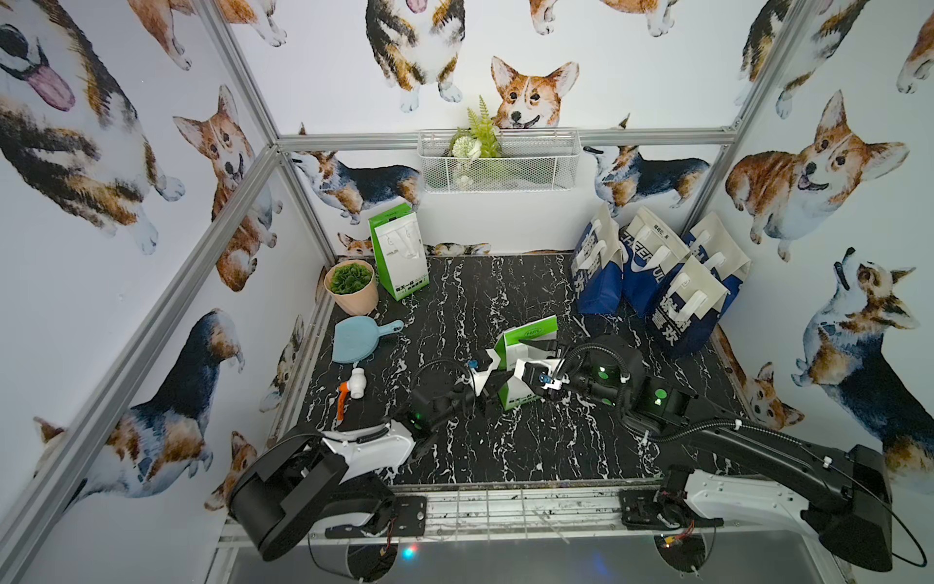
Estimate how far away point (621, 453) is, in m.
0.836
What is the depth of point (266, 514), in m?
0.419
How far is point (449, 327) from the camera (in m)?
1.061
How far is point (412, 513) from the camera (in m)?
0.755
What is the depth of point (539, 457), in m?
0.831
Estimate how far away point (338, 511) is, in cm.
54.3
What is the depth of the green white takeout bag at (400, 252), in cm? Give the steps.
Opposite edges: (376, 257), (423, 247)
True size ≈ 13.4 cm
Size in pixels = sqrt((423 - 376)^2 + (257 - 247)^2) = 48 px
Focal length ≈ 360 px
Depth = focal length * true size / size in pixels = 360 * 13.4 / 48 = 100.5 cm
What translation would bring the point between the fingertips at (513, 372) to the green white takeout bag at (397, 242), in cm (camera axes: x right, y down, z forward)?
-29.9, -30.5, 18.3
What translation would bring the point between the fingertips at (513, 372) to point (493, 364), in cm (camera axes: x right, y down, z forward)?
-4.6, -3.9, -10.2
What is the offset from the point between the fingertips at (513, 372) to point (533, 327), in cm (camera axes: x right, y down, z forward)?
3.7, -10.2, -4.8
